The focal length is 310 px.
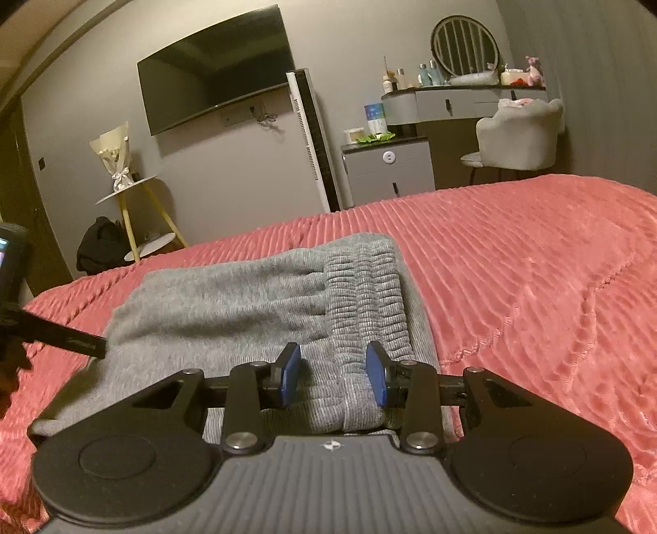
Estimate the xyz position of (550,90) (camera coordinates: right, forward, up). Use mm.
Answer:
(1208, 1135, 1055)

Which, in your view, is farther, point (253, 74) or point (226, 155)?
point (226, 155)

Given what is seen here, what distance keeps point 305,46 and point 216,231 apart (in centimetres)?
136.1

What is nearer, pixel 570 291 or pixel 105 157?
pixel 570 291

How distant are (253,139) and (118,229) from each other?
3.799 feet

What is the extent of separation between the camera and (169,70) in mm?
1402

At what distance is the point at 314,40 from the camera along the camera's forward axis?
1.392 meters

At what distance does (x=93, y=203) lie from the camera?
73.13 inches

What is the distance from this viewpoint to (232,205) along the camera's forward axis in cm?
194.4

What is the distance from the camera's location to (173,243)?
195.5cm

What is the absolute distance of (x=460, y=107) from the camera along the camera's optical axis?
1254mm

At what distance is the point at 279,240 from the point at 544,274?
1.442ft

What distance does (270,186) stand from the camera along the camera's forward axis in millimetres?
1894

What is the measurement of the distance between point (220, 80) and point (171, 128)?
44.9 cm

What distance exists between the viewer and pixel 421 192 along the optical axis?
4.801 feet

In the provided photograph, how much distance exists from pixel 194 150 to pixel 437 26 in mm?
1753

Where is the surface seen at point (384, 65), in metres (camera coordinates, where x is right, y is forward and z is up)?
(0.300, 1.456, 1.252)

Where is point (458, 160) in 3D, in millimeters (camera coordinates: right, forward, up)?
(685, 1480, 650)

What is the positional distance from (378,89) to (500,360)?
5.837 feet

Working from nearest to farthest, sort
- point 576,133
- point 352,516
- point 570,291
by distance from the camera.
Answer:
1. point 352,516
2. point 570,291
3. point 576,133

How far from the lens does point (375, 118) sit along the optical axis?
1580mm

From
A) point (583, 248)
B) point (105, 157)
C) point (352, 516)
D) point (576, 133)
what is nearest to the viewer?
point (352, 516)

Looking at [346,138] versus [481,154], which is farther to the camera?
[346,138]
